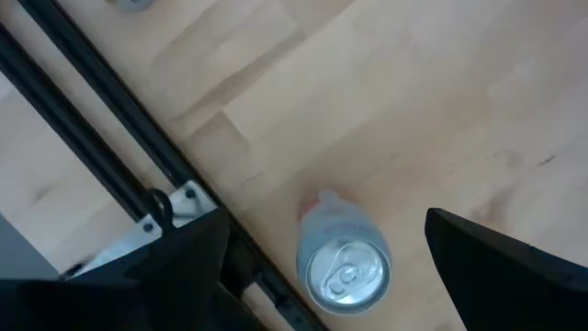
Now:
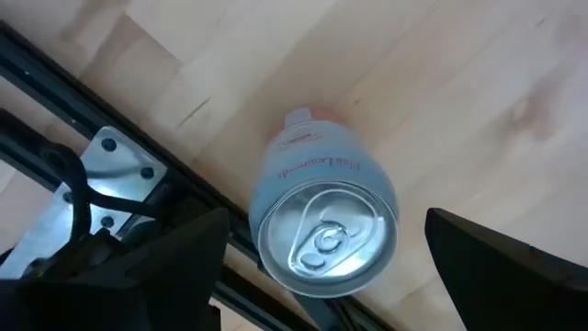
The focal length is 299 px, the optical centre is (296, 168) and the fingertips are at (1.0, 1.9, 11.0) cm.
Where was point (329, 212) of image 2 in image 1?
[350, 258]
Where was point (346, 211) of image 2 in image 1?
[361, 259]
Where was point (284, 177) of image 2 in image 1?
[324, 232]
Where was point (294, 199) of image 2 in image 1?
[331, 247]
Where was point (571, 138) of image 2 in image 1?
[523, 236]
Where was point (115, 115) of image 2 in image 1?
[197, 174]
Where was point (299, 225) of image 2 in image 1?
[331, 264]
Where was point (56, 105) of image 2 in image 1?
[162, 161]
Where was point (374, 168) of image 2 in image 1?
[379, 236]
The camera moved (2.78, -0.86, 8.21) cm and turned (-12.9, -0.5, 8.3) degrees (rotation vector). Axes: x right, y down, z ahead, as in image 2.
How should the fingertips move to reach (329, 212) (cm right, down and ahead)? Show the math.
Same point in image 1: (350, 258)
Lens distortion: small
Corrected for the turn = (350, 258) rotated by (12.9, 0.5, -8.3) degrees = (358, 180)
Parallax in y = 180 - 212 = -32 px
Pixels from centre = 180 - 168 = 12 px
Depth = (focal length * move down - pixels from centre * move ahead) / parallax = (299 * (-0.86) - 12 * 8.21) / (-32) = (-257.14 - 98.52) / (-32) = -355.66 / (-32) = 11.1 cm
Right of the camera = (x - centre x) * depth / focal length = (329 - 296) * 11.1 / 299 = 1.2 cm
Down from the camera = (y - centre y) * depth / focal length = (212 - 168) * 11.1 / 299 = 1.6 cm
From the fingertips = (right, down, depth) - fingertips = (1.2, 1.6, 11.1) - (1.0, 1.9, 11.0) = (0.2, -0.3, 0.1) cm
Would the fingertips close on that exact spot? yes
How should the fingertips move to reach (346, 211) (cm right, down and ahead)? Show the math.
Same point in image 1: (361, 259)
Lens distortion: small
Corrected for the turn = (361, 259) rotated by (12.9, 0.5, -8.3) degrees = (368, 179)
Parallax in y = 179 - 211 = -32 px
Pixels from centre = 179 - 168 = 11 px
Depth = (focal length * move down - pixels from centre * move ahead) / parallax = (299 * (-0.86) - 11 * 8.21) / (-32) = (-257.14 - 90.31) / (-32) = -347.45 / (-32) = 10.9 cm
Right of the camera = (x - centre x) * depth / focal length = (346 - 296) * 10.9 / 299 = 1.8 cm
Down from the camera = (y - centre y) * depth / focal length = (211 - 168) * 10.9 / 299 = 1.6 cm
From the fingertips = (right, down, depth) - fingertips = (1.8, 1.6, 10.9) - (1.0, 1.9, 11.0) = (0.8, -0.3, -0.1) cm
Would the fingertips close on that exact spot? yes
